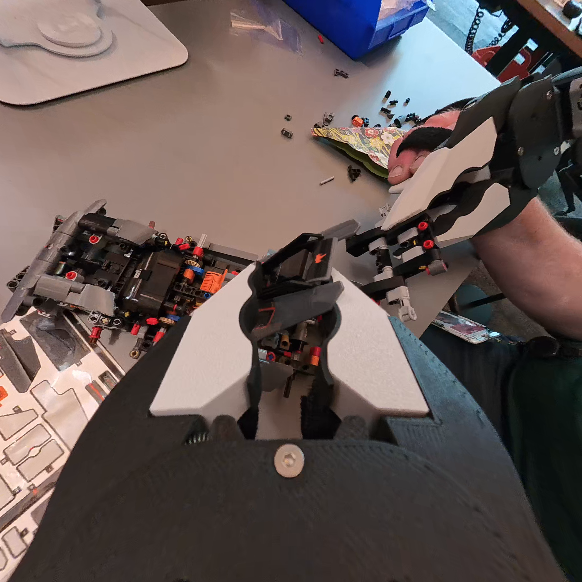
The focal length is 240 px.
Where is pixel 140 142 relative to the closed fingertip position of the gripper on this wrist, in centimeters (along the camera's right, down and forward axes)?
(-16.8, -15.0, 12.1)

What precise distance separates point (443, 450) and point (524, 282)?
38.4cm

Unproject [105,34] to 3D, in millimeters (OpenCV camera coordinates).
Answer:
(-229, -316, 301)

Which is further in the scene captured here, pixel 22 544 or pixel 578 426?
pixel 578 426

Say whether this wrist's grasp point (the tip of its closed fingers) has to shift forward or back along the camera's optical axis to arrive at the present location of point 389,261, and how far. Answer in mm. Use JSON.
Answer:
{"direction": "forward", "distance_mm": 24}

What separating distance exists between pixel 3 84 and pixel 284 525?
0.443m

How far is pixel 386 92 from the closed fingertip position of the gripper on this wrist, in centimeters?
43.1

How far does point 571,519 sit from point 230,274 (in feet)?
1.296

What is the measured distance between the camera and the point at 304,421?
218 mm

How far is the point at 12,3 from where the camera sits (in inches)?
11.26

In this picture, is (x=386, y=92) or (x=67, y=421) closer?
(x=67, y=421)

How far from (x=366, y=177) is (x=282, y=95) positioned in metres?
0.171

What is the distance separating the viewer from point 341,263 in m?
0.284

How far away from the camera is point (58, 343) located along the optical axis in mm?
194

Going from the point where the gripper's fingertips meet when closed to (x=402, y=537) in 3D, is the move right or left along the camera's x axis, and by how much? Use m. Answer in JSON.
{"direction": "right", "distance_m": 0.018}

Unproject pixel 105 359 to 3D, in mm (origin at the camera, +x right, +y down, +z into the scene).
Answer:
(-151, 55, 198)

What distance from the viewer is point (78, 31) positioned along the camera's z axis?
288mm

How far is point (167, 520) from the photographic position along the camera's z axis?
0.137 ft

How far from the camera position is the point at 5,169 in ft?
0.752

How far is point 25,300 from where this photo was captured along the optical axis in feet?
0.559

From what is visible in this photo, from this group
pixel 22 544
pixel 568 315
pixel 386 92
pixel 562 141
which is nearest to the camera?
pixel 22 544

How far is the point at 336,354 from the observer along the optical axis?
78 mm

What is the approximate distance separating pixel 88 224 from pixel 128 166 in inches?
4.49

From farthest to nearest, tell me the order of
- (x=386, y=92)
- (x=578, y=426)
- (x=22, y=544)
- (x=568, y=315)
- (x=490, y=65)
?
(x=490, y=65)
(x=386, y=92)
(x=568, y=315)
(x=578, y=426)
(x=22, y=544)

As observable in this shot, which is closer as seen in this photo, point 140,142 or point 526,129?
point 526,129

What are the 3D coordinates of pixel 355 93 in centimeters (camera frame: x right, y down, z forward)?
(10.4, -31.9, 39.5)

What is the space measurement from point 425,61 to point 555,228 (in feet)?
1.396
